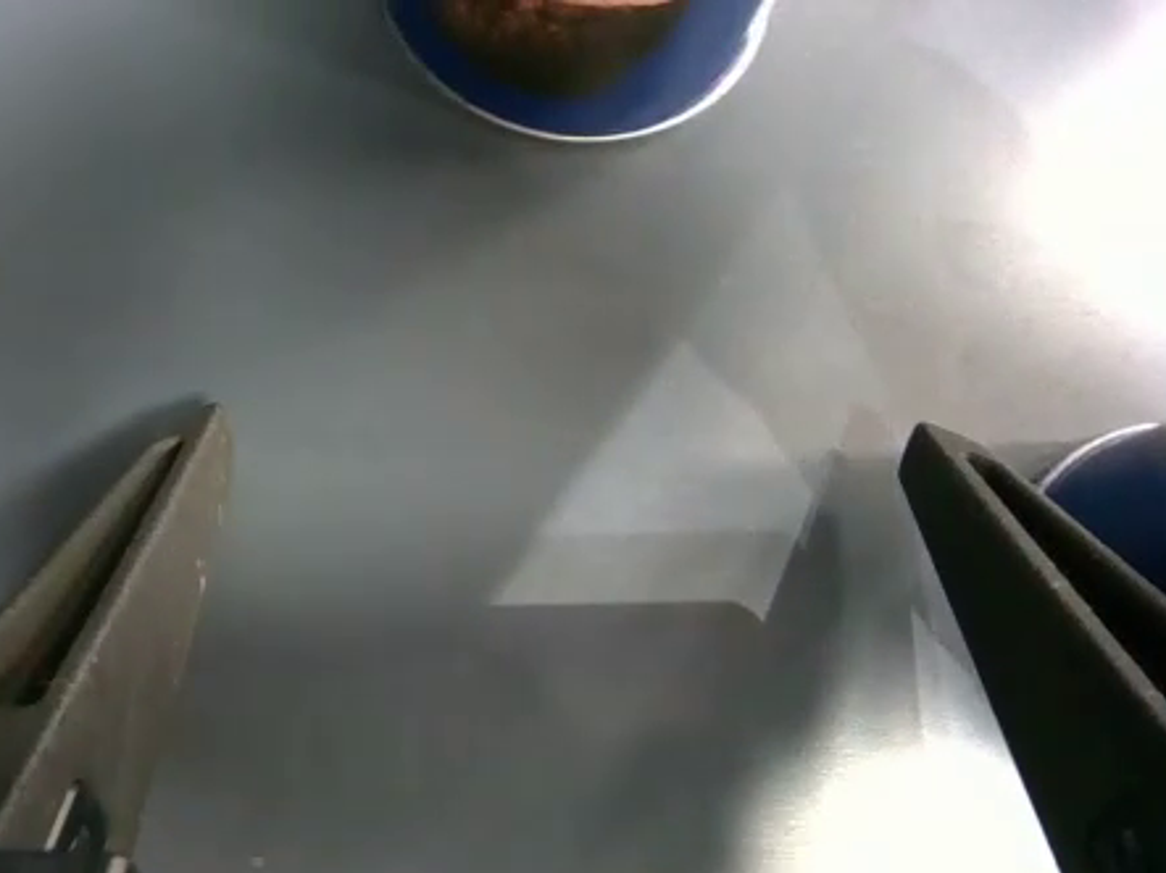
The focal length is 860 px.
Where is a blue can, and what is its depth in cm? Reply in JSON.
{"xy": [577, 69], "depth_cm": 13.3}
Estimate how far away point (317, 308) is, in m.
0.14
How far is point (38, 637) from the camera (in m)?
0.09
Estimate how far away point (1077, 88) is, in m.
0.15
